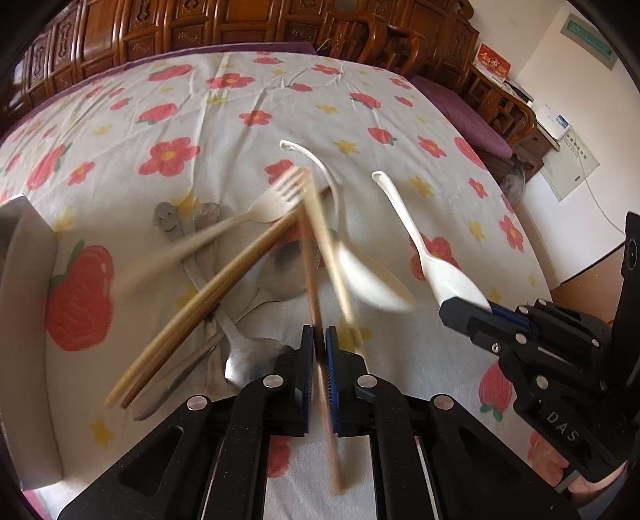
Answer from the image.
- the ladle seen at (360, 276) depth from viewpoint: 5.6 inches
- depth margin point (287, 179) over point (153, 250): 1.1 inches
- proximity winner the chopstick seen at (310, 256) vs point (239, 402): point (239, 402)
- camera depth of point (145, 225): 5.5 inches
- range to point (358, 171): 8.1 inches
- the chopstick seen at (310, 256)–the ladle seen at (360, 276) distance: 1.3 inches
